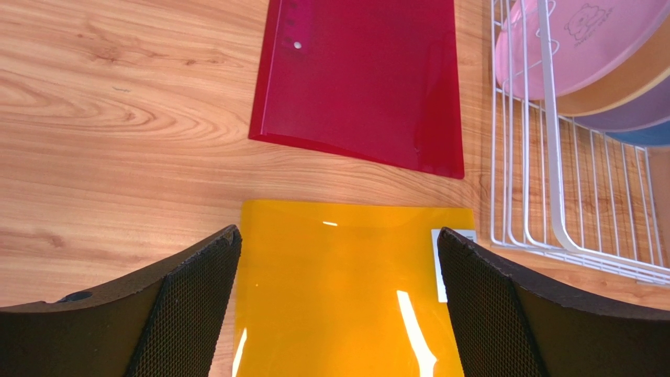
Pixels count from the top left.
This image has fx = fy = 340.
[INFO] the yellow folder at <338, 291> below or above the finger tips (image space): below
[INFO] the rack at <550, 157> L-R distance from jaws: 18.4 centimetres to the right
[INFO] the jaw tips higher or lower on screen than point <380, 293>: higher
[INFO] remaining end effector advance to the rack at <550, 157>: 13.2 centimetres
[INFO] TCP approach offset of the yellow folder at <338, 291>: 4.7 centimetres
